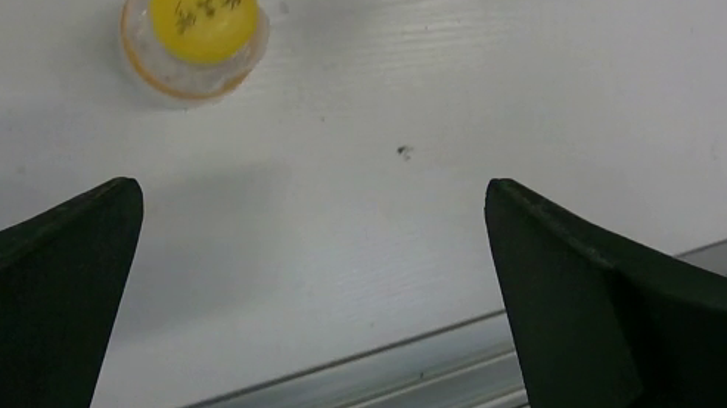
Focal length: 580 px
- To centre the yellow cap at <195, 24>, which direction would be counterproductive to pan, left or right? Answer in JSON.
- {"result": "right"}
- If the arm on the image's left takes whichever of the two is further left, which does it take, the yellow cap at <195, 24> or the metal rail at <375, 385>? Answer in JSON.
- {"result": "the yellow cap"}
